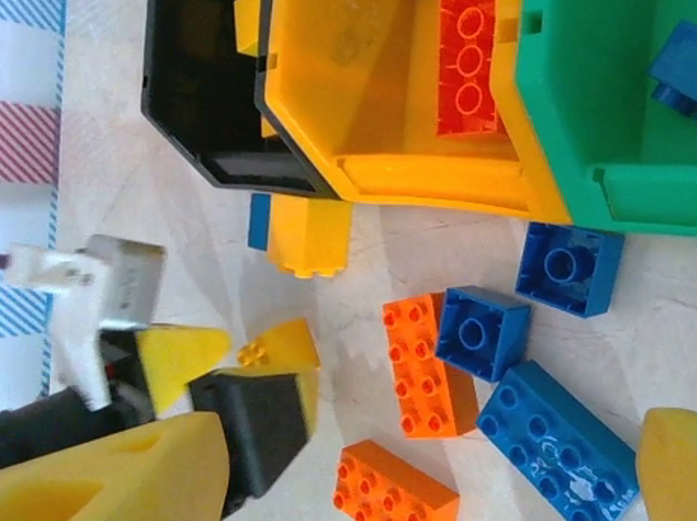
Which object is closer to the gripper's fingertips in 3D space, the orange lego at (395,502) or the blue lego at (483,337)?
(1) the blue lego
(2) the orange lego
=> 1
To end up at the blue brick at (567,453), should the orange lego at (395,502) be nudged left or right?
(1) left
(2) right
=> 2
Within the camera frame, is the blue lego at (483,337) situated up or down from the blue brick at (567,453)?
(1) down
(2) up
=> 2
